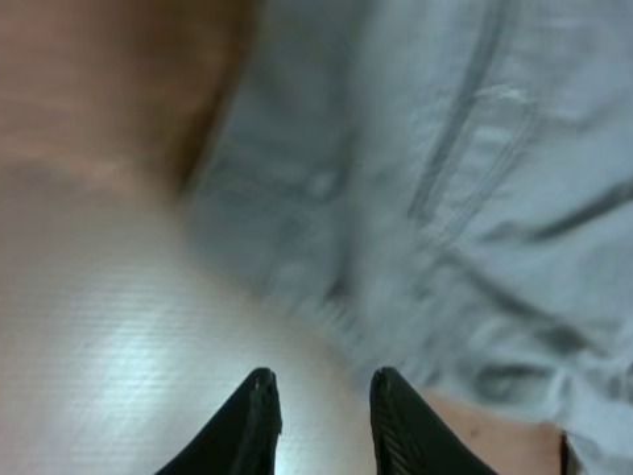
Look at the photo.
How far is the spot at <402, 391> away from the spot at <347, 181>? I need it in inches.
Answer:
roughly 5.4 inches
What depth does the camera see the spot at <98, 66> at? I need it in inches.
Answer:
roughly 6.6 inches
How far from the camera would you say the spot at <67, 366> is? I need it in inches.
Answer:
roughly 7.2 inches
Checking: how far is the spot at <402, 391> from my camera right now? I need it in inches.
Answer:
roughly 3.1 inches
